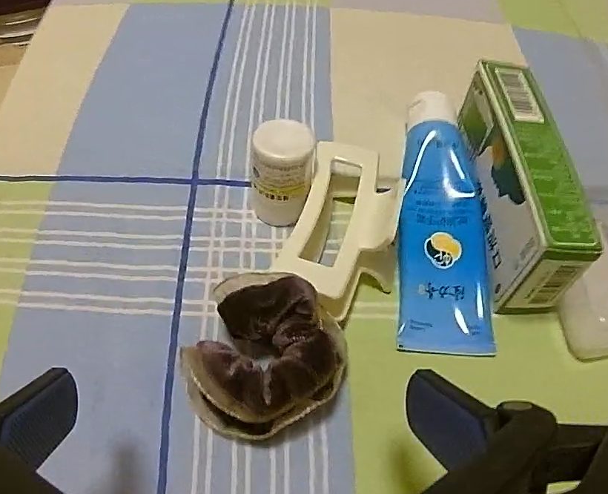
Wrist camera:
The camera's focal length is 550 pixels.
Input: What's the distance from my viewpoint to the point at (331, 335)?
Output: around 0.20 m
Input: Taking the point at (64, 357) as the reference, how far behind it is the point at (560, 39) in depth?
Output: around 0.17 m
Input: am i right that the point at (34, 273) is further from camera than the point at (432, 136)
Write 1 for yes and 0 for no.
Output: 0
